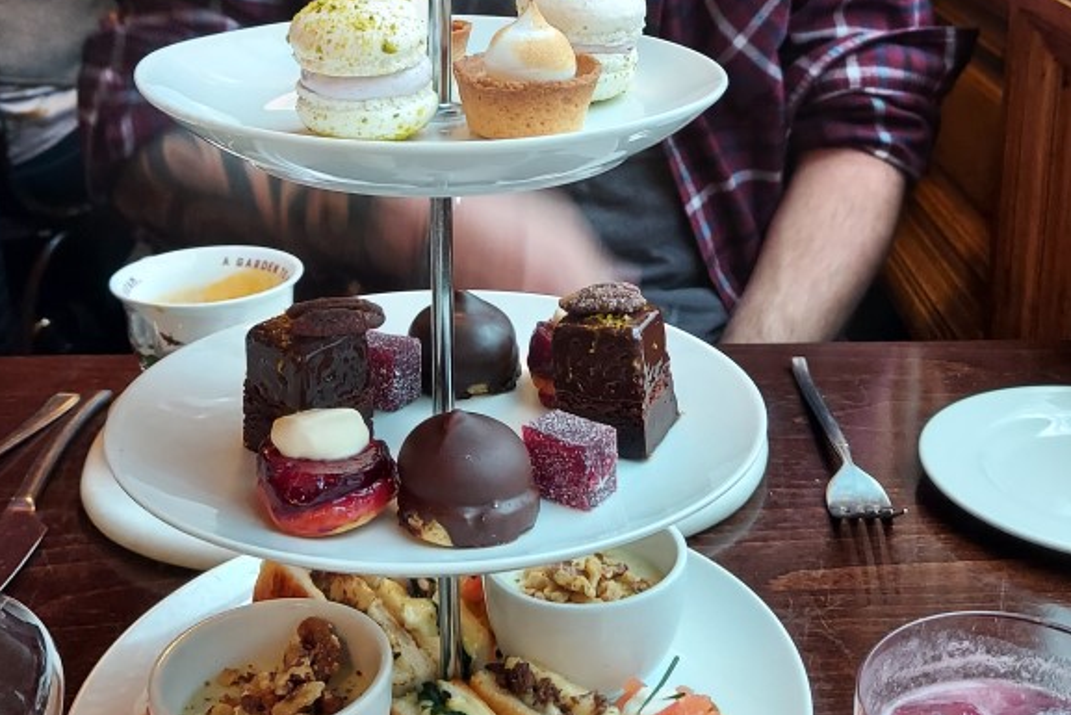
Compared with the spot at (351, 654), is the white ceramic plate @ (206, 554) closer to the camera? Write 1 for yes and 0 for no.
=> 0
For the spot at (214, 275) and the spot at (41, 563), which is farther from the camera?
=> spot at (214, 275)
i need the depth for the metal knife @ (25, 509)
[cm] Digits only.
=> 78.5
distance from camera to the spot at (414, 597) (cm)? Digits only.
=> 67.6
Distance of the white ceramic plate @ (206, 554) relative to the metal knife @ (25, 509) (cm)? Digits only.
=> 8.1
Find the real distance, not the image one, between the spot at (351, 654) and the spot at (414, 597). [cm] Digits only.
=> 5.5
